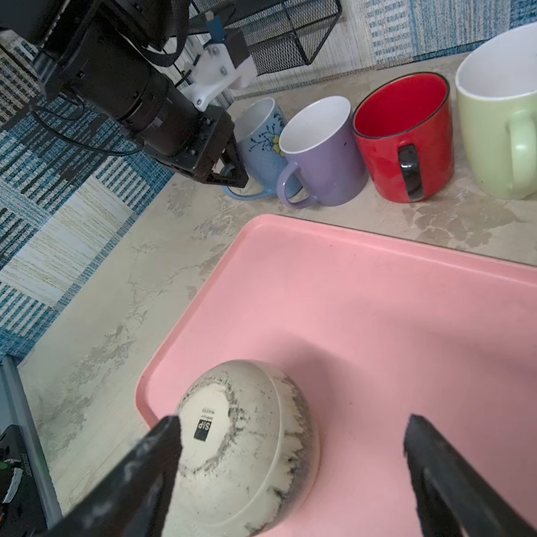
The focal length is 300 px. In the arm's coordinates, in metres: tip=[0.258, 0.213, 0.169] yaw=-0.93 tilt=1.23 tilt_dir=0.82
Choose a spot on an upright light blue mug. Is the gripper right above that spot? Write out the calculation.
Upright light blue mug: pixel (259, 134)
Spot straight below the gripper: (396, 492)
Gap right in the picture ≈ -0.058 m
Gap up in the picture ≈ 0.308 m
Picture right, in the arm's axes = (cos(yaw), sin(yaw)) = (cos(-0.93), sin(-0.93)) = (0.598, -0.802)
Picture up, in the arm's axes = (-sin(yaw), cos(yaw)) = (0.802, 0.598)
Move = gap right · picture right + gap up · picture up = -0.058 · (0.598, -0.802) + 0.308 · (0.802, 0.598) = (0.212, 0.231) m
New position = tip + move = (0.258, 0.213) + (0.212, 0.231) = (0.470, 0.444) m
Distance to move = √(0.212² + 0.231²) = 0.314 m
Lined up (within 0.02 m)? 0.314 ≥ 0.02, so no
